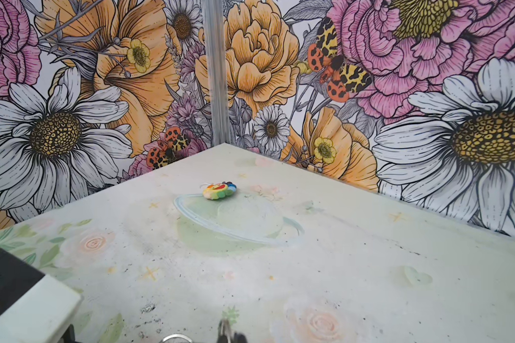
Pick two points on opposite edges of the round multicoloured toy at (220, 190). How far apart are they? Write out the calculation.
Physical span ≈ 7.1 cm
Edge pixels: (202, 194), (236, 187)
Span in the image = √((236 - 202)² + (194 - 187)²) = 35 px
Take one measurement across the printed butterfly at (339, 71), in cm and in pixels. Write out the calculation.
Physical span ≈ 13.4 cm
Edge pixels: (316, 39), (354, 92)
Span in the image = √((354 - 316)² + (92 - 39)²) = 65 px
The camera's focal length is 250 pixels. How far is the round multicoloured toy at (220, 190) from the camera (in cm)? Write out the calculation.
Depth = focal length · physical span / span in the image = 250 · 7.1 / 35 = 50.7 cm
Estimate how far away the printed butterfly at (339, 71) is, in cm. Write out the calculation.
Depth = focal length · physical span / span in the image = 250 · 13.4 / 65 = 51.5 cm
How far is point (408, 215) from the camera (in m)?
0.46
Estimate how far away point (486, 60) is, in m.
0.37
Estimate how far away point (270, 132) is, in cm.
72.4
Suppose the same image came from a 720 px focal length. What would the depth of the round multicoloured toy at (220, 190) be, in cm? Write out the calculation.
Depth = focal length · physical span / span in the image = 720 · 7.1 / 35 = 146.1 cm
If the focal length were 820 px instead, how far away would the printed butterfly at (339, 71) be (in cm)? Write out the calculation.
Depth = focal length · physical span / span in the image = 820 · 13.4 / 65 = 169.0 cm
